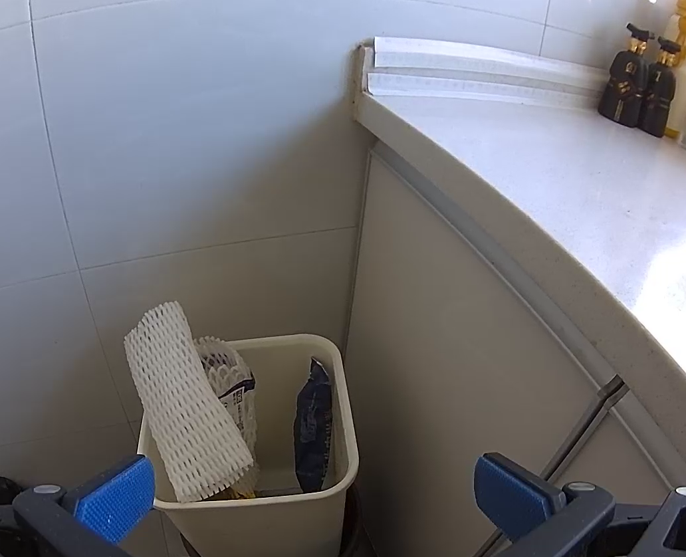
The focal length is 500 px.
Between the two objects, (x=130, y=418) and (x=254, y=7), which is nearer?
(x=254, y=7)

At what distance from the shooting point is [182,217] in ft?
1.462

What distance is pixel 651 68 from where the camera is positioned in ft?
1.687

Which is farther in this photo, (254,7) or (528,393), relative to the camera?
(254,7)

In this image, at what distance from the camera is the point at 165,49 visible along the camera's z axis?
0.347 meters

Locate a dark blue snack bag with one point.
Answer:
(316, 420)

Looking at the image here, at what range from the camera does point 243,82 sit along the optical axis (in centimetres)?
39.6

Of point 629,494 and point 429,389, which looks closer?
point 629,494

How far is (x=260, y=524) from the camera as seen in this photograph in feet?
1.268

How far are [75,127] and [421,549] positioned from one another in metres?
0.523

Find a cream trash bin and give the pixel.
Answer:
[266, 520]

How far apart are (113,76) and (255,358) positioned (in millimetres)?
317

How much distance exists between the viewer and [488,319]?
331 mm

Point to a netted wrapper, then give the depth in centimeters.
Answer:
(229,373), 46.2 centimeters

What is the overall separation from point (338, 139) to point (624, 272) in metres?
0.312

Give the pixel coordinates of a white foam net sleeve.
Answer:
(186, 413)

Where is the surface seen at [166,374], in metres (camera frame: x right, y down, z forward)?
(-0.158, 0.084, 0.411)

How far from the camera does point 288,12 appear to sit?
37.4 cm

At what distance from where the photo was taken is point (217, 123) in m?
0.408

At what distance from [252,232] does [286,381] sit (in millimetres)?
167

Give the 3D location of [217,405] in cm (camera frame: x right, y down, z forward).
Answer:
(-10.9, 10.8, 40.2)
